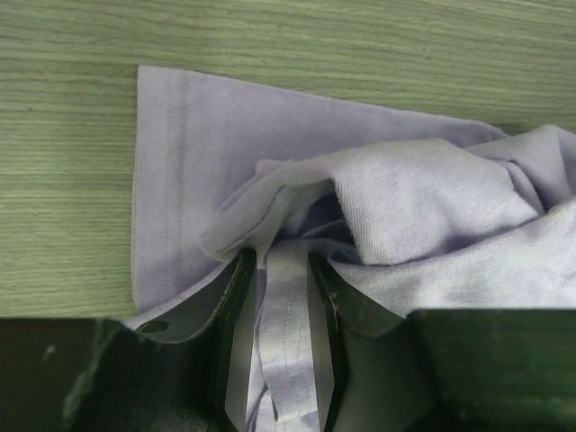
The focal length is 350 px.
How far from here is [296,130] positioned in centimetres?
16.9

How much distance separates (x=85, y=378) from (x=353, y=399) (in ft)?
0.153

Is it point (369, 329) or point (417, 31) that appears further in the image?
point (417, 31)

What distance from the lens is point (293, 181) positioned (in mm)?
109

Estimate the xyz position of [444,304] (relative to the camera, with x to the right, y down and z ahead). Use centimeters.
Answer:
(5.2, 2.9, 11.8)

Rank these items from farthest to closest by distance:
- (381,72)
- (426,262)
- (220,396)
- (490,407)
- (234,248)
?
(381,72) > (234,248) > (426,262) > (220,396) > (490,407)

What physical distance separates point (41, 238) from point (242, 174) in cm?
9.0

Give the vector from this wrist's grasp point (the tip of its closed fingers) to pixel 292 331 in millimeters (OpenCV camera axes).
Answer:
(5, 36, 20)

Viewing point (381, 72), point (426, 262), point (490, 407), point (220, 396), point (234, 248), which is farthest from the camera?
point (381, 72)

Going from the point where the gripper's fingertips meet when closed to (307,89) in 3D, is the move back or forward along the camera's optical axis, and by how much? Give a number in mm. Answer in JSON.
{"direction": "forward", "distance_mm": 19}

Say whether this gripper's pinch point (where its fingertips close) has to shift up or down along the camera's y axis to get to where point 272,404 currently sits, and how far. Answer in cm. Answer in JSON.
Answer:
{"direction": "down", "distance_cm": 8.0}

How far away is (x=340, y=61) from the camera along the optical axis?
17.0 cm

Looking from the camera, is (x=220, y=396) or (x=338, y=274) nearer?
(x=220, y=396)

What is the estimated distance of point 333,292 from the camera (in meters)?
0.098

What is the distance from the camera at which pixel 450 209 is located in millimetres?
108

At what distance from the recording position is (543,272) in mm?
125

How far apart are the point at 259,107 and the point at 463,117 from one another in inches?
4.55

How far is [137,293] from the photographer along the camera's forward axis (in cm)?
16.1

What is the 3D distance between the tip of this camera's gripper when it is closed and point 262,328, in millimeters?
39

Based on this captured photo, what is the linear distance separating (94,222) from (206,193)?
5.0 cm

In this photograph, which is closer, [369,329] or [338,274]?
[369,329]

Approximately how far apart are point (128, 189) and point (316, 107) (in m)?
0.094

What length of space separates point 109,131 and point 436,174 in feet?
0.425

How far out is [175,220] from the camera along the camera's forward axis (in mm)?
161

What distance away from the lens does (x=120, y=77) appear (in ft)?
0.477

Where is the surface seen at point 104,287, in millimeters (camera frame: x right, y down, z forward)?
(-84, 32, 160)

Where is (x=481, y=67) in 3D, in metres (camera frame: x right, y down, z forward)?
(0.106, -0.083, 0.193)
